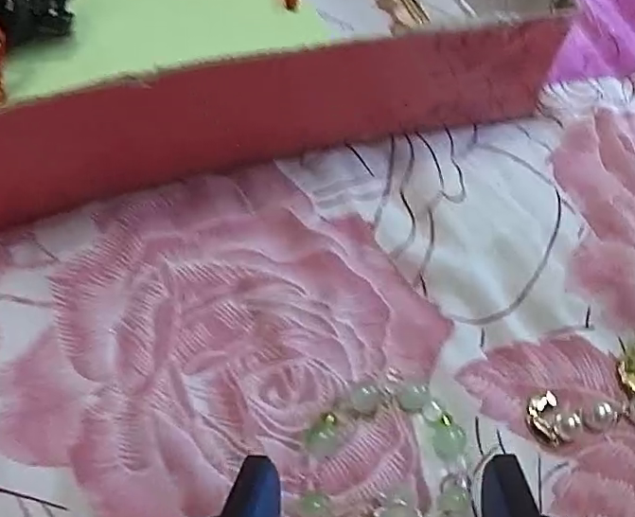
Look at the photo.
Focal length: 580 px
Taking depth into account, pixel (236, 174) and pixel (500, 319) are 9.1 cm apart.
Taking depth into account, pixel (582, 139) and pixel (310, 419) are 14.9 cm apart.
Taking depth into account, pixel (528, 301) and pixel (361, 367) are 5.6 cm apart.
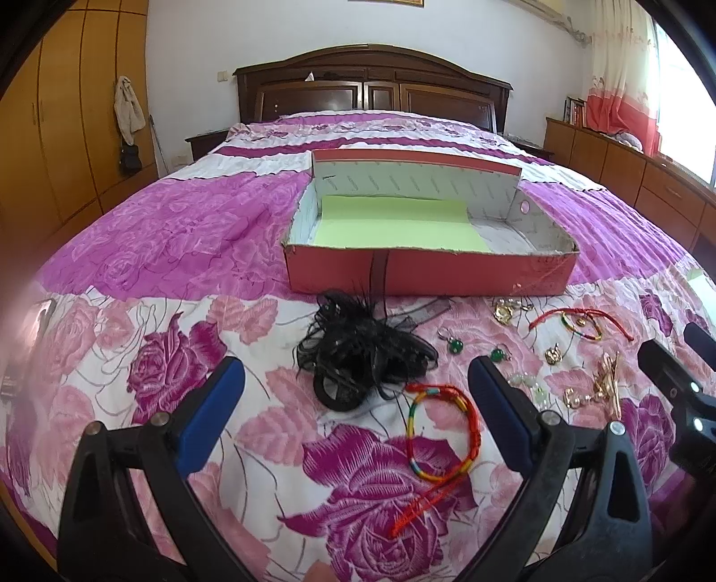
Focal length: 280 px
Taking depth into account, pixel (257, 120) and pixel (336, 506) are 206.2 cm apart.
Taking depth into account, pixel (240, 217) and pixel (342, 137) are 75.4 cm apart.
Taking depth into account, pixel (522, 122) and pixel (266, 461) are 262.4 cm apart.
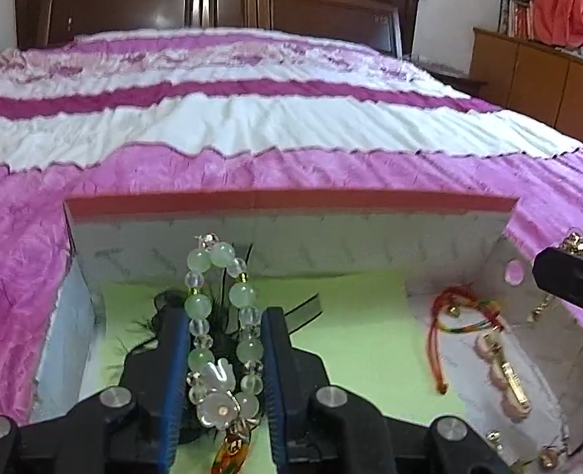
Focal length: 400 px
Taking depth into account, pixel (368, 48) and pixel (529, 295) are 166.5 cm apart.
Taking depth into account, pixel (337, 97) and pixel (405, 342) are 65.1 cm apart.
Taking depth into account, pixel (339, 447) and pixel (560, 263) are 13.5 cm apart.
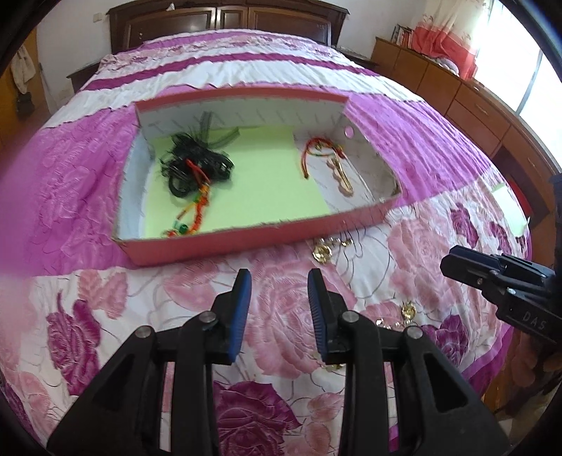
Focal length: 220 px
Taking depth into account, pixel (317, 227) and pixel (187, 353) are 15.2 cm apart.
Taking depth into account, pixel (285, 159) and pixel (394, 104) are 53.4 cm apart.
Taking depth into account, pixel (441, 126) and pixel (298, 188) are 72.1 cm apart.
